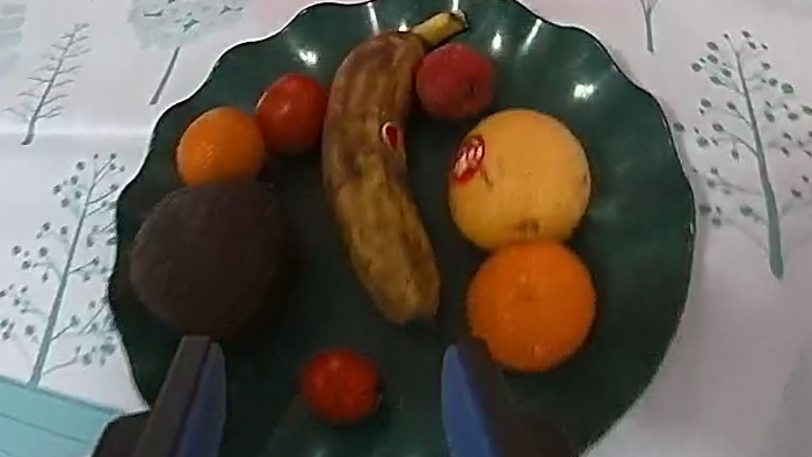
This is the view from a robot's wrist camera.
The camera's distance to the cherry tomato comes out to 246 mm.
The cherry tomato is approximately 30 mm in width.
